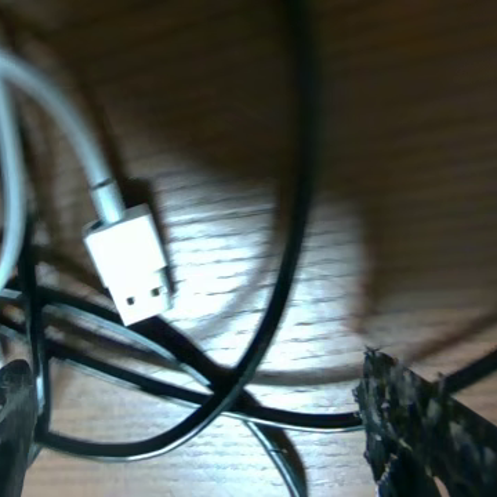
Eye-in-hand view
Input: Find the true width of the white USB plug at 123,242. (in mm) Just the number.
Output: 15
Input: The white USB plug at 123,242 — depth? (in mm) Just the number.
Output: 99
